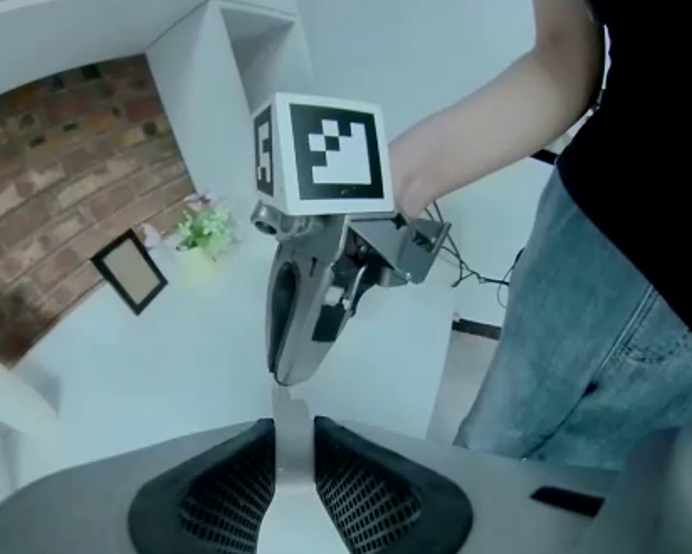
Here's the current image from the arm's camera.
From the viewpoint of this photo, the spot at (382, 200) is 14 cm away.
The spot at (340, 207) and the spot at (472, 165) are 12 cm apart.
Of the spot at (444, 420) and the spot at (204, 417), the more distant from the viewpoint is the spot at (444, 420).
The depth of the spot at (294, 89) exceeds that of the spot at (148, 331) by 20 cm.
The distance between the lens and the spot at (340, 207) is 13 cm.
